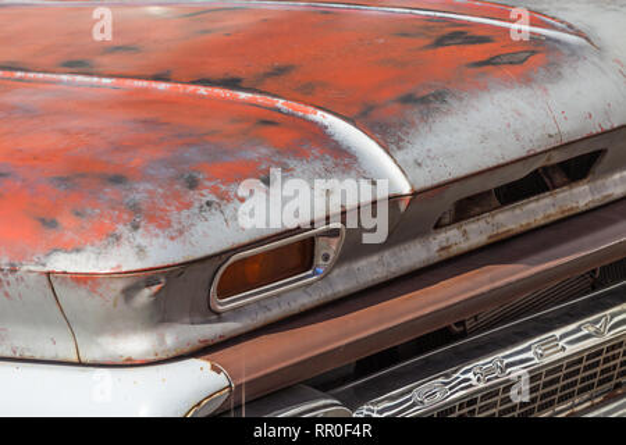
Operator: Say the depth of the amber turn signal lens.
Robot: approx. 1.69 metres
